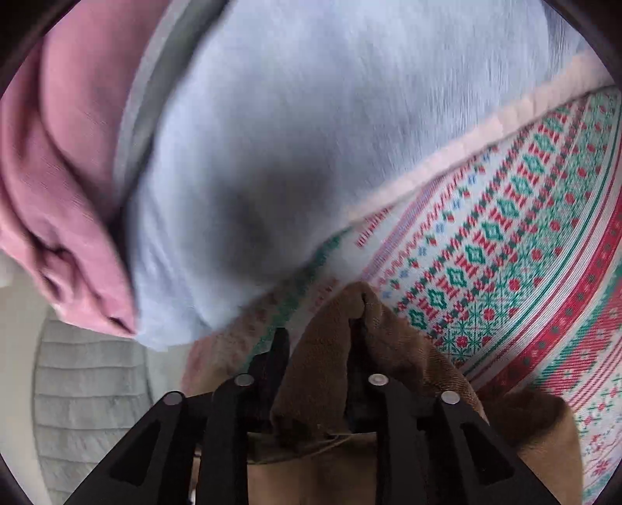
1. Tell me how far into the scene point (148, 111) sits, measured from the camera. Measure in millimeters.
96 mm from the camera.
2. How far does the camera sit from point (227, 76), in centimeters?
About 8.3 cm from the camera.
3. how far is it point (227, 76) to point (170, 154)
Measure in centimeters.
About 6.2 cm apart.
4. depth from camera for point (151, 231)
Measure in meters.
Roughly 0.148 m.
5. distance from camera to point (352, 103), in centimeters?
About 9.9 cm from the camera.
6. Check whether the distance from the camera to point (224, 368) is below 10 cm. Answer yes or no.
No.
